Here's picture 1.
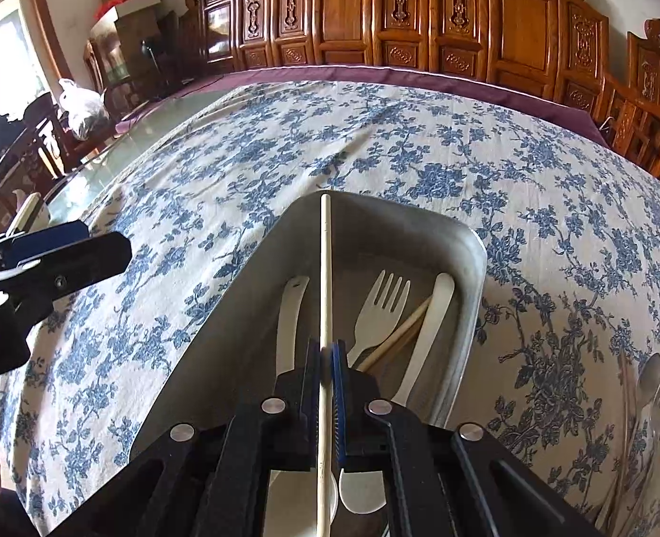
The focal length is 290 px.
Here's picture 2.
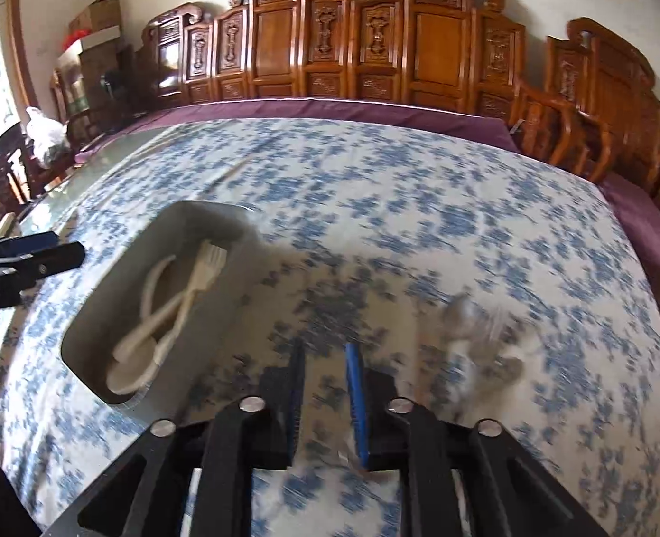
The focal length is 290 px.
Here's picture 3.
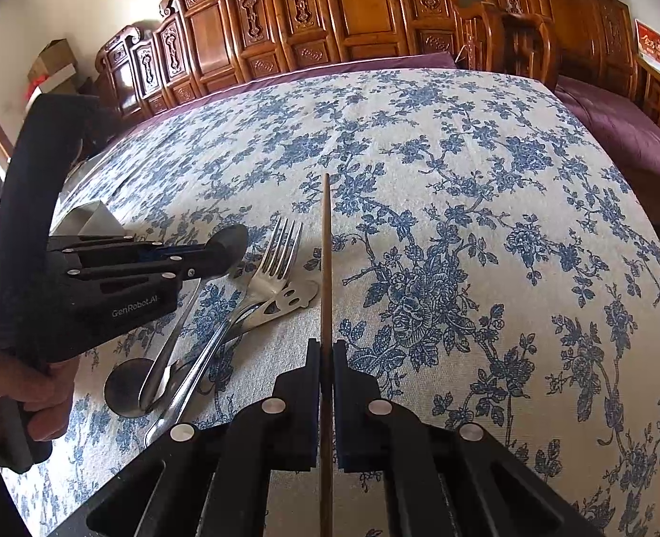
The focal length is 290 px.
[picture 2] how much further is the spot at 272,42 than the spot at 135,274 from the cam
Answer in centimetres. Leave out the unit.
75.7
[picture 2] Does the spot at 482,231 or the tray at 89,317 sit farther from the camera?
spot at 482,231
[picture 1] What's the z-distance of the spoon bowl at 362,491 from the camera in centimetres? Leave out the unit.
10.4
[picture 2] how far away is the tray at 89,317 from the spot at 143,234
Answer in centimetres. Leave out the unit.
10.0
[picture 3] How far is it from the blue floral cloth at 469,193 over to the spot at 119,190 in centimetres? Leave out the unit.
49.2
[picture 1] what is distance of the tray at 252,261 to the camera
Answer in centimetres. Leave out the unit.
15.9
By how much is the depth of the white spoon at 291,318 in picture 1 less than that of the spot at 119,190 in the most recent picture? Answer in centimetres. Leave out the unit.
21.4
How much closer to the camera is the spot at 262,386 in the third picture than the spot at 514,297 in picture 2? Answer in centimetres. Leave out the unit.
10.0
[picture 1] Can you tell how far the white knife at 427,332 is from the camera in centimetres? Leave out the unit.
16.5
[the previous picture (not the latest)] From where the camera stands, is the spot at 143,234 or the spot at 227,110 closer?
spot at 143,234
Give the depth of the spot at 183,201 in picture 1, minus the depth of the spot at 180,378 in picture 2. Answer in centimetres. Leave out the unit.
11.5
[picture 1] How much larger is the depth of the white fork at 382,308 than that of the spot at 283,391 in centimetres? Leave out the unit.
9.1
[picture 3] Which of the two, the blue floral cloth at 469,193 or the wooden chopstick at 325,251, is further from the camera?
blue floral cloth
